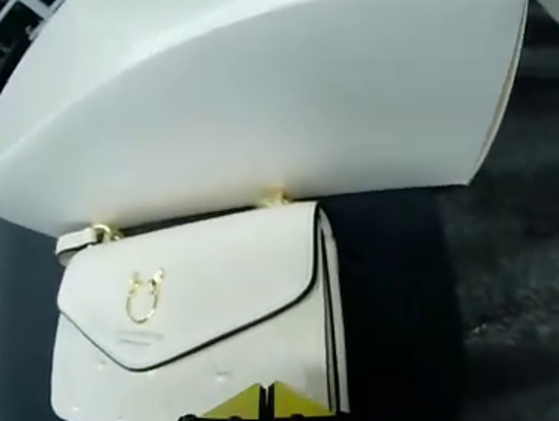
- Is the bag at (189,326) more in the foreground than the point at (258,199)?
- Yes.
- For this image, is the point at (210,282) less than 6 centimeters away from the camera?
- No.
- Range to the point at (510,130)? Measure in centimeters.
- 17.9 centimeters.
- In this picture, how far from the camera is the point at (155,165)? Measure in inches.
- 7.0 inches.
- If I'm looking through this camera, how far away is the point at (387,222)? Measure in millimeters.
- 188 millimeters.
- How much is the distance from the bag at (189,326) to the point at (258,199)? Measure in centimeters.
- 10.4 centimeters.
